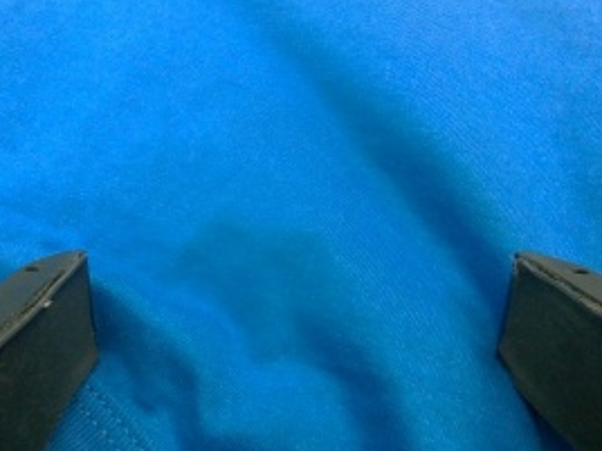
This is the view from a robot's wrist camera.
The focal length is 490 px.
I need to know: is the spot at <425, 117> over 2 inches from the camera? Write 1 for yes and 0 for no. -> 1
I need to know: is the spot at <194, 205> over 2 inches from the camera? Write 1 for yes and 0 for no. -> 1
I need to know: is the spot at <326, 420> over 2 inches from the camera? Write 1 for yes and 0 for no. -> 1
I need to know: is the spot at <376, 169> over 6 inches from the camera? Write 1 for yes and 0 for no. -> 0
